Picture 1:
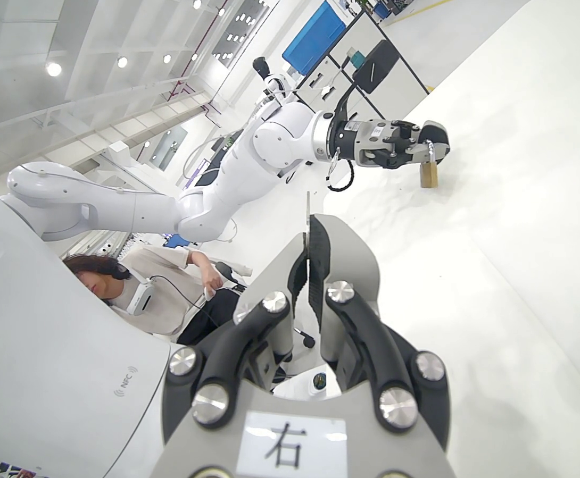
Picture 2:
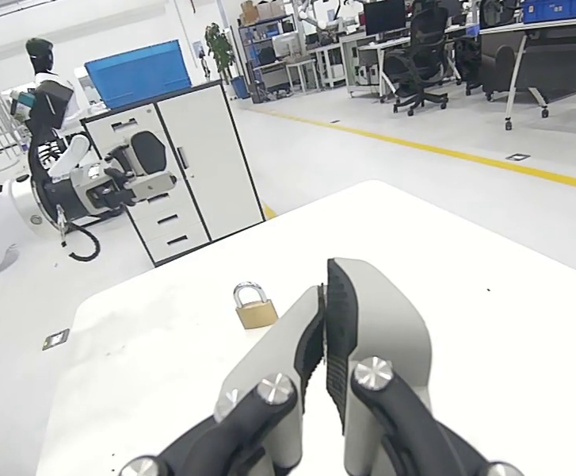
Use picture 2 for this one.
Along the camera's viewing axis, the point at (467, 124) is 130.5 inches out.
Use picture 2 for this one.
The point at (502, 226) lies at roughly 71.0 inches from the camera.
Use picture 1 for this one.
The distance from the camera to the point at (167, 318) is 48.6 inches.
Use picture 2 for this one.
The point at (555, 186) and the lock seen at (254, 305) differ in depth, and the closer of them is the lock seen at (254, 305).
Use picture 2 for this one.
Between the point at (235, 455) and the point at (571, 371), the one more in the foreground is the point at (235, 455).
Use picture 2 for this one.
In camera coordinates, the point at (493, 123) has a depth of 124.0 inches.
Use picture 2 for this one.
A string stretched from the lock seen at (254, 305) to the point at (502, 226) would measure 68.6 inches.
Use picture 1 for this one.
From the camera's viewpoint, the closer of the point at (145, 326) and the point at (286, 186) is the point at (145, 326).
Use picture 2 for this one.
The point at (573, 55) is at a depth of 99.8 inches.
